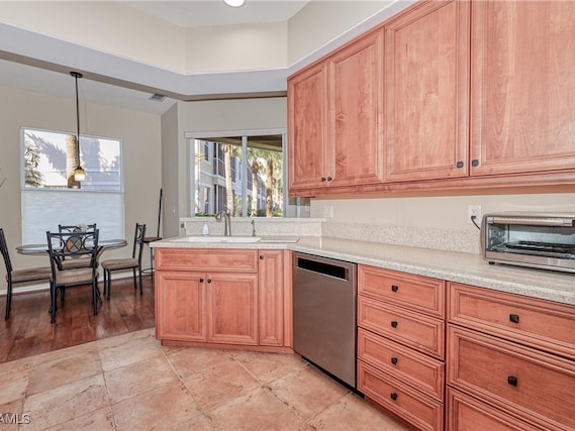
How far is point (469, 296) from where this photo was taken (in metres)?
1.30

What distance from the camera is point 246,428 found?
161 centimetres

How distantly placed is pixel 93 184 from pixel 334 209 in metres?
4.15

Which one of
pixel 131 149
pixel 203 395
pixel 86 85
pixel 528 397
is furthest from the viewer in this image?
pixel 131 149

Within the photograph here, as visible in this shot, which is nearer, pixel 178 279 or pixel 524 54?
pixel 524 54

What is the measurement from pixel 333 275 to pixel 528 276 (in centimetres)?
100

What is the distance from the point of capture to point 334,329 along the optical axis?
1946 mm

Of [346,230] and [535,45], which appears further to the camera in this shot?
[346,230]

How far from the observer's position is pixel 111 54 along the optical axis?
7.49 feet

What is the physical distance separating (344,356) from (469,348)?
31.3 inches

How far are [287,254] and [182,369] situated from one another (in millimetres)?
1143

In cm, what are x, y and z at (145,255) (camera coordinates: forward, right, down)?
(524, -253, 72)

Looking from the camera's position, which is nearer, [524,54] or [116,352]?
[524,54]

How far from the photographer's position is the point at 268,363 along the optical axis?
2.26 meters

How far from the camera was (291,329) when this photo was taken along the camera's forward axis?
2.33 metres

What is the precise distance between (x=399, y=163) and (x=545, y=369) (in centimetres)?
120

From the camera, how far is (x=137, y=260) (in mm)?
4477

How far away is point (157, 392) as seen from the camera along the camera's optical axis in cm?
191

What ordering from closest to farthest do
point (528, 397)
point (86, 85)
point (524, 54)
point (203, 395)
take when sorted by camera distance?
point (528, 397), point (524, 54), point (203, 395), point (86, 85)

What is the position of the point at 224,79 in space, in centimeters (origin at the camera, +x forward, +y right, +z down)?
(271, -58, -125)

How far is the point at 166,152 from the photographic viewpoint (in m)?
5.14

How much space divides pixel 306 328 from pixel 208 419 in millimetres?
833

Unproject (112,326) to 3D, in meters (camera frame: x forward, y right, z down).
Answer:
(2.98, -1.77, 1.13)
